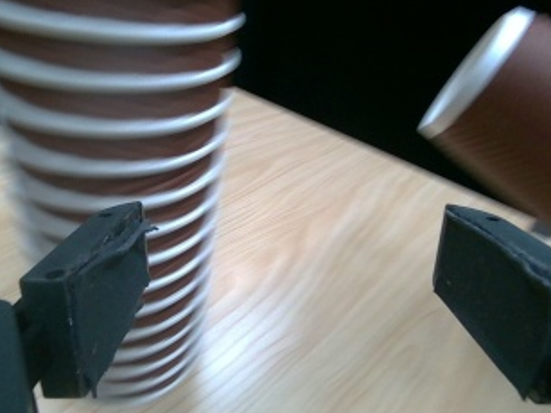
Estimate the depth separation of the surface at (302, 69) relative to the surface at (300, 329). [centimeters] Roughly 99.4 centimetres.
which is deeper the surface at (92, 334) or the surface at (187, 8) The surface at (187, 8).
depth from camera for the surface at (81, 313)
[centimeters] Roughly 6.3 centimetres.
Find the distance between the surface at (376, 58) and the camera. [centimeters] Roughly 106.2 centimetres.
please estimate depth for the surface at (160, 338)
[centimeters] Roughly 18.4 centimetres.
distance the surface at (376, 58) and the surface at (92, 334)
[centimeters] Roughly 112.2 centimetres.
